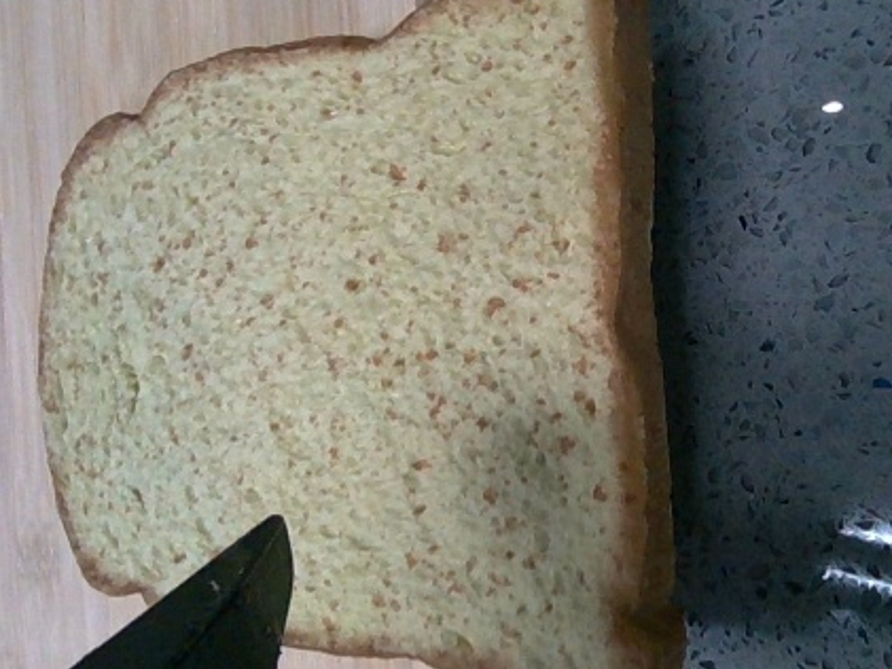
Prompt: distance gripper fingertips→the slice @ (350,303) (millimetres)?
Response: 66 mm

